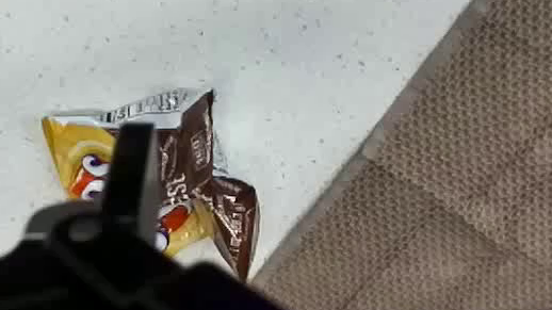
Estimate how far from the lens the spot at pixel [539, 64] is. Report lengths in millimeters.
420
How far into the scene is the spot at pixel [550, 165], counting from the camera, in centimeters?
45.1
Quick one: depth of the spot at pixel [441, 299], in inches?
19.3
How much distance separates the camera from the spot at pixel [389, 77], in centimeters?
42.3
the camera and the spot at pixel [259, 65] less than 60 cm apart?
yes
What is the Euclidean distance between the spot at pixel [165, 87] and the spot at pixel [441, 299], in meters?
0.212
